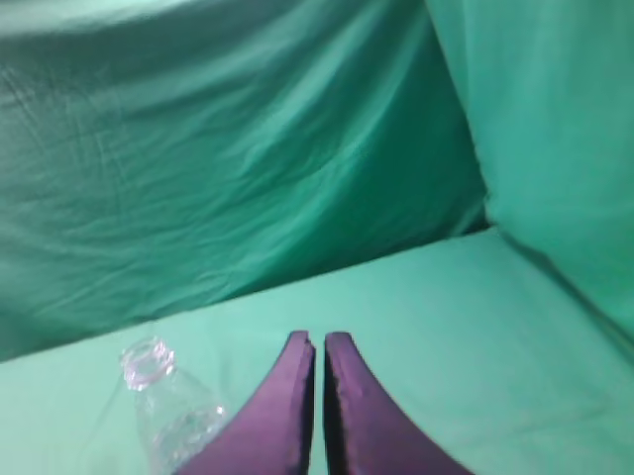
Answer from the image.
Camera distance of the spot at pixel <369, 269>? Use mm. Approximately 668 mm.
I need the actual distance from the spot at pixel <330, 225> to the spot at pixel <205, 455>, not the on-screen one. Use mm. Approximately 646 mm.
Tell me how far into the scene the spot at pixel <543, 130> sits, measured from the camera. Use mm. Approximately 424 mm.
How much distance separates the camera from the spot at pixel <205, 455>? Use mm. Approximately 68 mm.
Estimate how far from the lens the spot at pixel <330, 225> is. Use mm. Approximately 713 mm.
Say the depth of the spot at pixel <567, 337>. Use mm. Approximately 431 mm.
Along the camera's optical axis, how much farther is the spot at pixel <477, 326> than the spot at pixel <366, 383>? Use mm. Approximately 396 mm.
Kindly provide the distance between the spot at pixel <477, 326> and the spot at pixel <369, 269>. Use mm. Approximately 206 mm.
